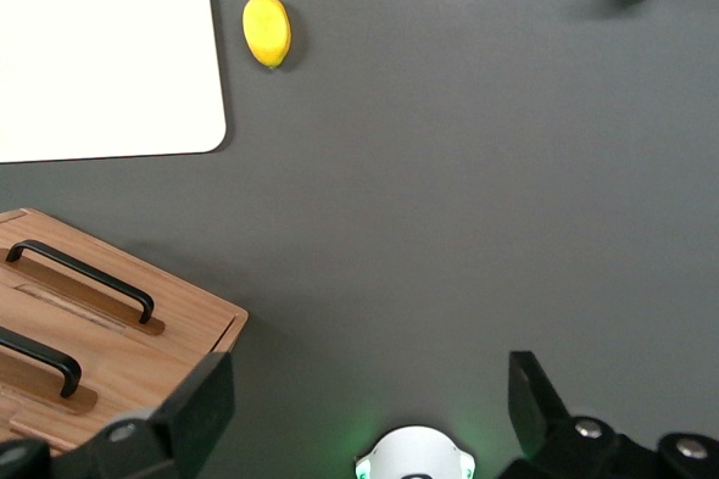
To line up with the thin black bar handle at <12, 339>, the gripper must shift left.
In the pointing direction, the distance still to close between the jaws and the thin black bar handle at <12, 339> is 24.1 centimetres.
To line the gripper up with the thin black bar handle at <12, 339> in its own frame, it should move 32.8 centimetres to the left and 10.2 centimetres down.
